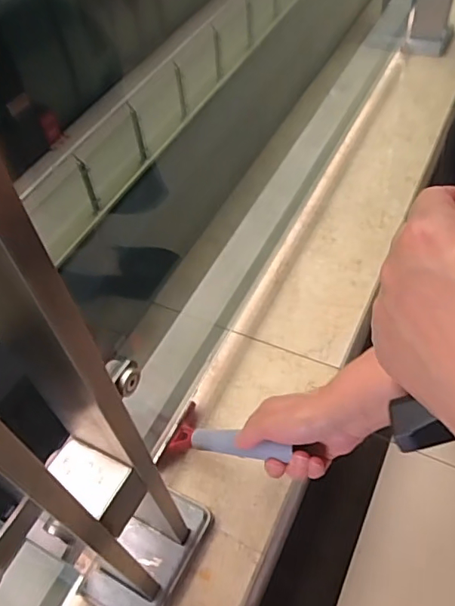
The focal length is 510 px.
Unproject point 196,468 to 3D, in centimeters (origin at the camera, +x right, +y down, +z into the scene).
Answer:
(-3.4, 18.1, 55.9)

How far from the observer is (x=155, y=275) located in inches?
33.10

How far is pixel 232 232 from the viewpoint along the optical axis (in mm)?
784

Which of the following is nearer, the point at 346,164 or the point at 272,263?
the point at 272,263

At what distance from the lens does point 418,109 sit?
0.924 meters

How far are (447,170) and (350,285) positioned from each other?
11.08 inches

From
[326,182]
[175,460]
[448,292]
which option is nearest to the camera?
[448,292]

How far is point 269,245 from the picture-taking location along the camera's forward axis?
75.0 centimetres

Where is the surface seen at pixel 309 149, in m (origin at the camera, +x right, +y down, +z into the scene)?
(0.139, -0.259, 0.866)

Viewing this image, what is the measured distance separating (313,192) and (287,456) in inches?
19.10

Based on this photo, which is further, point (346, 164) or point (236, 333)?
point (346, 164)

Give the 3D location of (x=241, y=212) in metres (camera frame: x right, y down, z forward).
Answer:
(0.022, -0.142, 0.804)

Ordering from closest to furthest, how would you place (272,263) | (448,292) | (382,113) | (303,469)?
1. (448,292)
2. (303,469)
3. (272,263)
4. (382,113)

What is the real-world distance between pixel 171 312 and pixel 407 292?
509 mm

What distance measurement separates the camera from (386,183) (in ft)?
2.630

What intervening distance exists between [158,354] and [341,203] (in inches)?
14.74

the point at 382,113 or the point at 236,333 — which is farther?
the point at 382,113

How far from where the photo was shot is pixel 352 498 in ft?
2.534

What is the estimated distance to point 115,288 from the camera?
2.748ft

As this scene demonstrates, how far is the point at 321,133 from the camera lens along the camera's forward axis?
892 mm

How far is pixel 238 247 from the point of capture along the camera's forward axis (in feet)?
2.434

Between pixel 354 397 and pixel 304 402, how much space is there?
4.1 cm

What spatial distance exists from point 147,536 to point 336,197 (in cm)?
55.2
